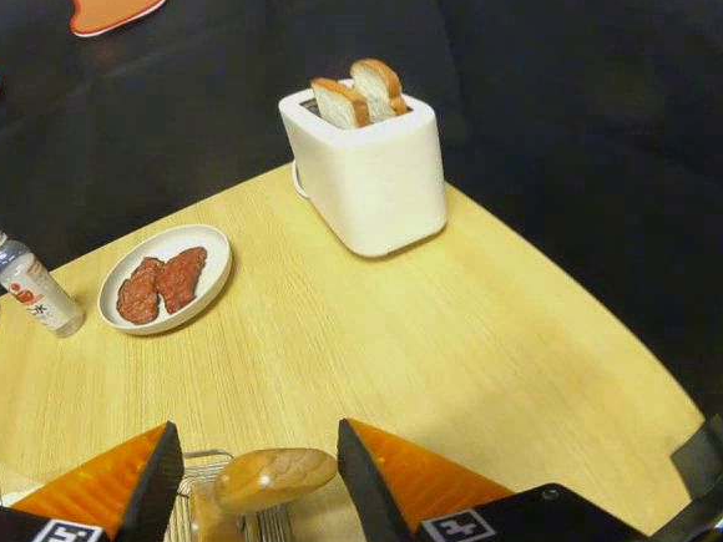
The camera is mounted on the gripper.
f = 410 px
How much farther from the viewer is pixel (180, 132) than pixel (10, 437) (centimeters)? A rough figure will do. Number only.
28
Kindly provide the distance between pixel (10, 437) and pixel (129, 49). (Unit: centimeters) A rough figure will do. Number only.
66
What's the range from the camera to pixel (129, 49) (centimeters)? A rough figure will do. Number only.
45
Please report the distance between the lens and pixel (410, 176). (Unit: centimeters) A rough figure will do. Number only.
37
Pixel (368, 242) and pixel (180, 132): distance (centimeters)? A rough figure will do. Number only.
42
What's farther from the viewpoint: pixel (368, 242) or pixel (122, 278)?
pixel (122, 278)
Judge whether pixel (278, 229) lies more than 30 cm away from the camera.
yes
